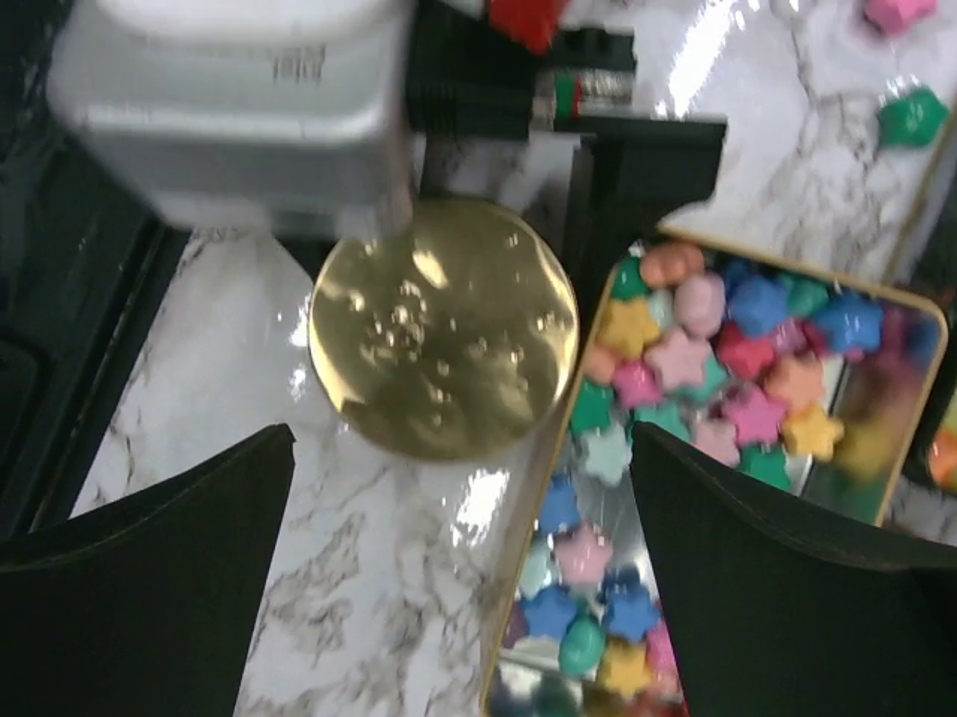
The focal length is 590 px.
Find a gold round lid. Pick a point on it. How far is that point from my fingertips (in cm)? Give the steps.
Where the fingertips would meet: pixel (458, 439), depth ~ 14.9 cm
Gold round lid: pixel (443, 324), depth ~ 17.5 cm
Ahead = object depth - fingertip depth = 17.5 - 14.9 = 2.6 cm
Right of the fingertips ~ -0.6 cm
Down from the fingertips ~ -3.1 cm
Total distance = sqrt(ahead**2 + right**2 + down**2) = sqrt(2.6**2 + (-0.6)**2 + (-3.1)**2) = 4.1 cm
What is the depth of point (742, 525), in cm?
8.6
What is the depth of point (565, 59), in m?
0.119
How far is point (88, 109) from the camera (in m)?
0.065
